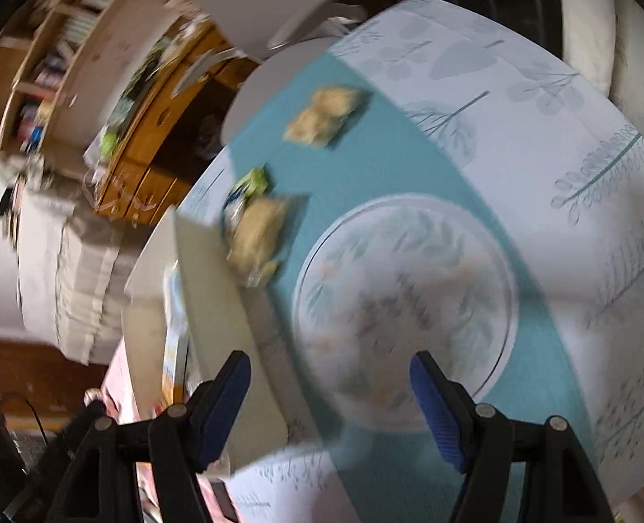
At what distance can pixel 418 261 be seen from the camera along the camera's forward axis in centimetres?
21.7

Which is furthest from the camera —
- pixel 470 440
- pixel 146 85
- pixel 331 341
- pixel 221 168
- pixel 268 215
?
pixel 146 85

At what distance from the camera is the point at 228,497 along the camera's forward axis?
294 mm

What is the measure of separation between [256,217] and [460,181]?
206 mm

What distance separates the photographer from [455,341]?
0.187m

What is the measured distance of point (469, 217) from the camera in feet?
0.652

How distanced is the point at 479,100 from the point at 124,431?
336 millimetres

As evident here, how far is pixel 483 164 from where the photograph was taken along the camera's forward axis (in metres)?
0.197

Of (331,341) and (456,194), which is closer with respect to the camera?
(456,194)

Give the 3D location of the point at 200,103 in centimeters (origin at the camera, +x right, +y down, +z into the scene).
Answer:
(-70.4, -92.8, 130.6)

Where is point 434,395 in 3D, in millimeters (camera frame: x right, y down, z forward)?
(38, 45, 81)

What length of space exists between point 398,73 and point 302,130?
135 mm

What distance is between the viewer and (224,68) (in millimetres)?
856

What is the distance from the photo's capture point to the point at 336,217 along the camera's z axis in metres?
0.272

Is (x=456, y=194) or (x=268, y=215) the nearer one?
(x=456, y=194)

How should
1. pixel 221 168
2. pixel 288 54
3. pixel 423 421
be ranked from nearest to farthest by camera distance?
pixel 423 421 → pixel 221 168 → pixel 288 54

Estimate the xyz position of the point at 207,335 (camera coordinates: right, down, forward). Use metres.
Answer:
(-0.112, 0.070, 0.246)

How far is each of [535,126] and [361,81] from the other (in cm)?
21.1

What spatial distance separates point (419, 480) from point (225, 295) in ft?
0.911

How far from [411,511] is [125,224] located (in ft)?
5.365

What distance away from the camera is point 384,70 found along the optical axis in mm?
275

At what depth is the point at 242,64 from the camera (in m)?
0.871

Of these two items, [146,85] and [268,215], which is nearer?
[268,215]
